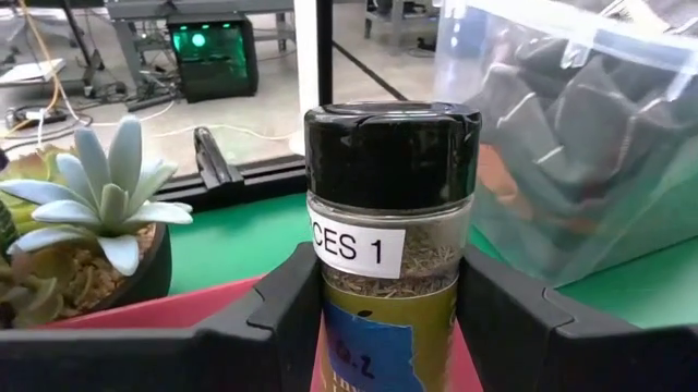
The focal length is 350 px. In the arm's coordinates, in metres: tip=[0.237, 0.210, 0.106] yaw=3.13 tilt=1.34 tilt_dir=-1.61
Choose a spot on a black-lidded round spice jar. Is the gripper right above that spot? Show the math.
Black-lidded round spice jar: at (390, 207)
Going straight down, the gripper lands at: (385, 260)
Error right in the picture ≈ -0.005 m
Error up in the picture ≈ -0.020 m (measured parallel to the ground, though from here the point appears above the landing spot)
Picture right, in the arm's axes = (cos(yaw), sin(yaw)) = (cos(3.13), sin(3.13)) = (-1.000, 0.012)
Picture up, in the arm's axes = (-sin(yaw), cos(yaw)) = (-0.012, -1.000)
Move = error right · picture right + error up · picture up = -0.005 · (-1.000, 0.012) + (-0.020) · (-0.012, -1.000) = (0.005, 0.020) m
New position = tip + move = (0.237, 0.210) + (0.005, 0.020) = (0.242, 0.230) m
Length of the move = √(0.005² + 0.020²) = 0.021 m
Lined up (within 0.02 m)? 0.021 ≥ 0.02, so no
